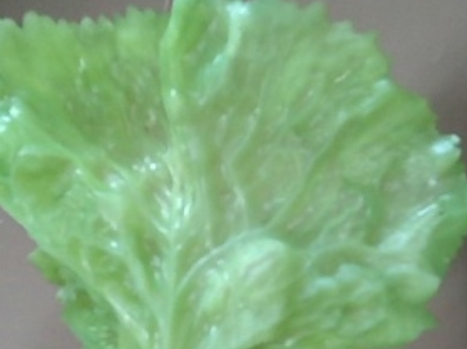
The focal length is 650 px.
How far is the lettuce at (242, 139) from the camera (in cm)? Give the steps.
Real size ≈ 8.3 cm
Edge pixels: (58, 294), (368, 34)
Size in the image = √((368 − 58)² + (294 − 34)²) = 405 px
Depth = focal length × real size ÷ size in the image = 650 × 8.3 ÷ 405 = 13.3 cm
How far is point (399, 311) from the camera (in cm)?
14.3
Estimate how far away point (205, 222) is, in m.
0.13
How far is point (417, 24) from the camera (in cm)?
30.7
